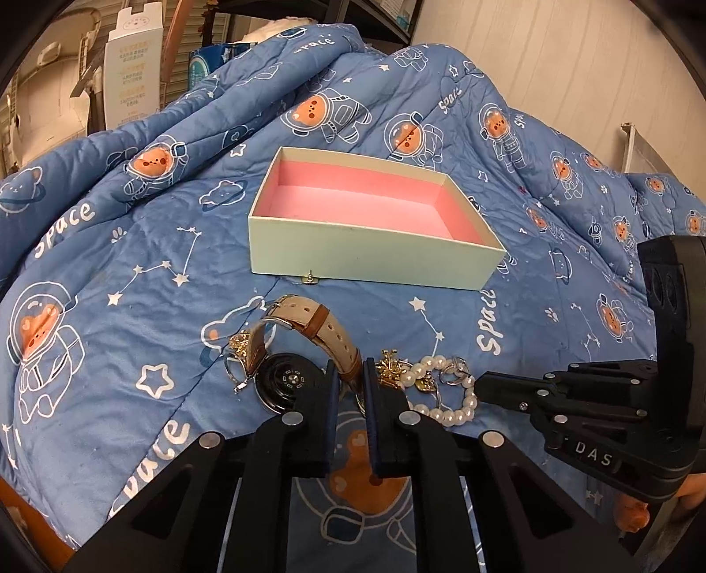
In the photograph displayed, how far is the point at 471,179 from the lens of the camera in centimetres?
38.8

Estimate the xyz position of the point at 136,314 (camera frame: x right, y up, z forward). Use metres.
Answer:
(-0.139, -0.012, 0.133)

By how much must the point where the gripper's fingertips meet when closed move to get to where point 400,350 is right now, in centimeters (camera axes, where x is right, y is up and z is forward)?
(3.1, 0.0, 4.1)

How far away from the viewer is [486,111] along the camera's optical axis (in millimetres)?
346

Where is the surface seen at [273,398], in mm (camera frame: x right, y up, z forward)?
(-41, -53, 130)

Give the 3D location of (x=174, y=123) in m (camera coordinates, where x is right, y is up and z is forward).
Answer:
(-0.216, 0.212, 0.225)

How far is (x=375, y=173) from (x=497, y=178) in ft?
0.936

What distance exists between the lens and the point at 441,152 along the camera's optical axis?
1.196ft

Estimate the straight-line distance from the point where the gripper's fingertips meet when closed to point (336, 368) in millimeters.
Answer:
28

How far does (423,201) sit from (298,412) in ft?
1.002

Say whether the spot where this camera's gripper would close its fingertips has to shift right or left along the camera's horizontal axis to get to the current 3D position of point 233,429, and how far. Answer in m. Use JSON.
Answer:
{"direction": "left", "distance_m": 0.058}

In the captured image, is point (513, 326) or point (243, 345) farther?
point (513, 326)

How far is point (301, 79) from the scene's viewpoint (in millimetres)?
278

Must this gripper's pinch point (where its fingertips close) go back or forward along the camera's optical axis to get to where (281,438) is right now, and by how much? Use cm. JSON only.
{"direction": "back", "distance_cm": 6.4}

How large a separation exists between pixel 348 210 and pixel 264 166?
0.128 meters

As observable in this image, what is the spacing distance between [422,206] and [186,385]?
31.2 cm

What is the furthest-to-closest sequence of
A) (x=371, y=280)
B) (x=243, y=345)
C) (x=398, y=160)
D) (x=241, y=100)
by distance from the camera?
(x=398, y=160)
(x=241, y=100)
(x=371, y=280)
(x=243, y=345)

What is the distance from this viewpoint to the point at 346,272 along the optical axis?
0.199 metres

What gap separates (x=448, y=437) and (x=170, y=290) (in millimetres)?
183

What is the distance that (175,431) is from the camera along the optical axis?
0.331ft

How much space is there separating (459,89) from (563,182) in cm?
28.5

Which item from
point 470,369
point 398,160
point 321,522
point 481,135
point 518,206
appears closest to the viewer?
point 321,522

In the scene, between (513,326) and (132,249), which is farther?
(513,326)

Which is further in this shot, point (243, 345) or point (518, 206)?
point (518, 206)

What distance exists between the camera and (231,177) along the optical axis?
275 mm

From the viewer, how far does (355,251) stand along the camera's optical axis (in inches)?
7.32

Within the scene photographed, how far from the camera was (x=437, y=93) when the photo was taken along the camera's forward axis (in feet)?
1.017
